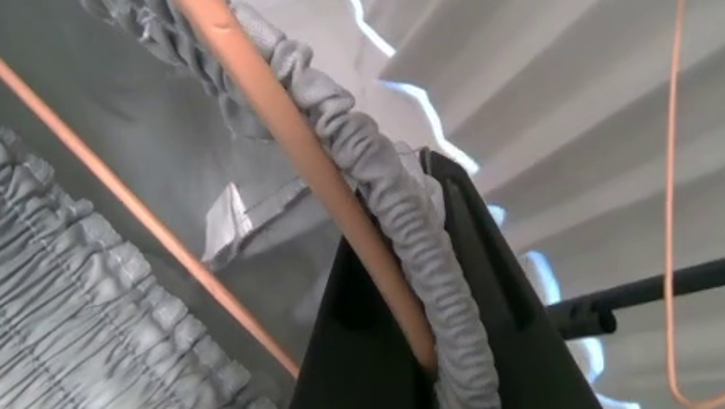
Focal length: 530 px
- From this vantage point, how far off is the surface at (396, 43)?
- Somewhere near 4.7 ft.
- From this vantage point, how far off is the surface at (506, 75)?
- Somewhere near 4.0 ft.
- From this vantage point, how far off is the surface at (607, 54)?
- Somewhere near 3.3 ft.
